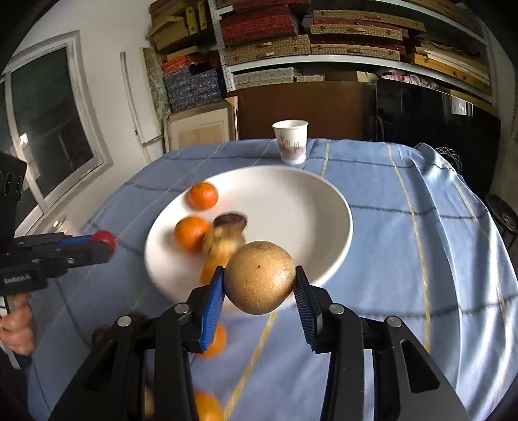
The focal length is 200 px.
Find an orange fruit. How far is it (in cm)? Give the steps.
Location: (202, 196)
Opposite edges: (199, 182), (205, 209)
Size in pixels = √((205 − 199)² + (209 − 182)²) = 28 px
Physical size ≈ 4.2 cm
Depth = focal length × physical size / size in pixels = 200 × 4.2 / 28 = 30.0 cm
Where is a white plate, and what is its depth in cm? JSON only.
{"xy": [292, 208], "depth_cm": 28.0}
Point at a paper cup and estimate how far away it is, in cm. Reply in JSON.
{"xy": [290, 132], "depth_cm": 35.5}
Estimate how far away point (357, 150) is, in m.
0.410
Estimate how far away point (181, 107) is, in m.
1.345
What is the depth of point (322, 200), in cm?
26.1
